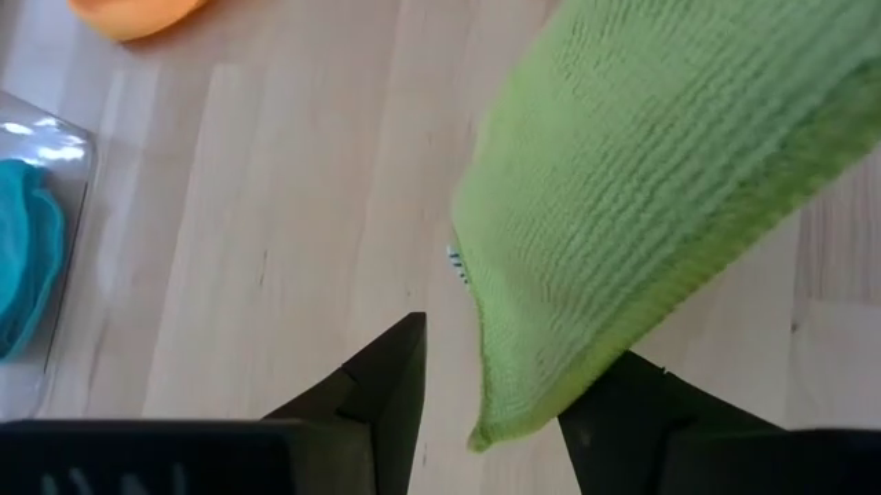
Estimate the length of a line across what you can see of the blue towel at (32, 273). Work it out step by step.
True size ≈ 12.8 cm
Opposite edges: (32, 167), (32, 336)
Apparent size = 336 − 167 = 169 px
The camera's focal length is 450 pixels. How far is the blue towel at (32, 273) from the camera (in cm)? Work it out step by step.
Depth = focal length × true size ÷ apparent size = 450 × 12.8 ÷ 169 = 34.1 cm
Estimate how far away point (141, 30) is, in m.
0.33
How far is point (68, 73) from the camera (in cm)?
35.5
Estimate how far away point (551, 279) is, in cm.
8.8
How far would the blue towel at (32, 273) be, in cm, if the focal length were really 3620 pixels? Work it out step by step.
Depth = focal length × true size ÷ apparent size = 3620 × 12.8 ÷ 169 = 274.2 cm
